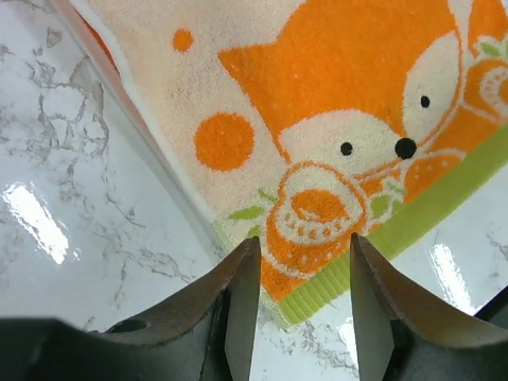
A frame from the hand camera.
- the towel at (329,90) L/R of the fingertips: right
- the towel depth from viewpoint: 9.2 inches
